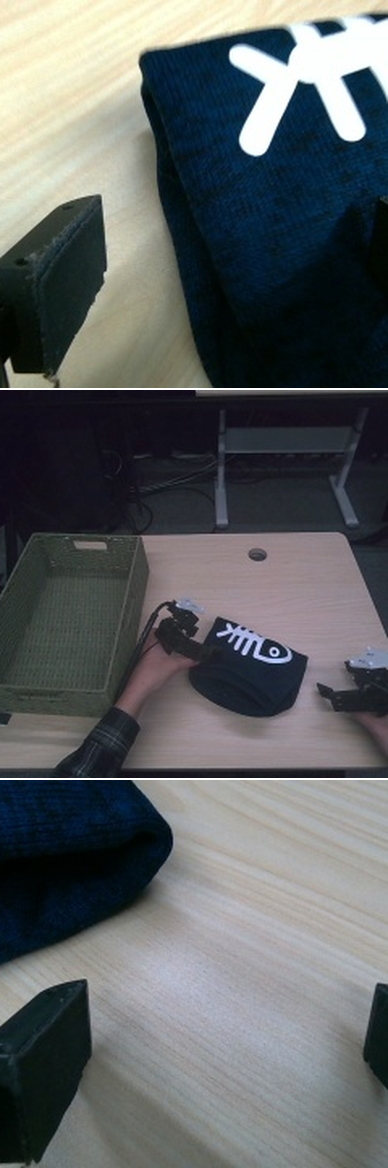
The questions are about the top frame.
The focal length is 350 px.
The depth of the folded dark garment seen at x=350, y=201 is 10.5 centimeters.
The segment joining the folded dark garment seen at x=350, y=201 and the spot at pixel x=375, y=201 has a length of 0.7 centimeters.
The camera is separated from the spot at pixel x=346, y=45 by 12.3 centimeters.
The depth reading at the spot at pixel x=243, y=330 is 9.2 centimeters.
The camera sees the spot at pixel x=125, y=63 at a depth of 16.2 centimeters.
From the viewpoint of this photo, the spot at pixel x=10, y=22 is 16.1 centimeters away.
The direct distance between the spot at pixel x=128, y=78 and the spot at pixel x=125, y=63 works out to 0.8 centimeters.
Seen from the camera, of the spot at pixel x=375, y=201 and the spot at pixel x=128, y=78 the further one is the spot at pixel x=128, y=78.
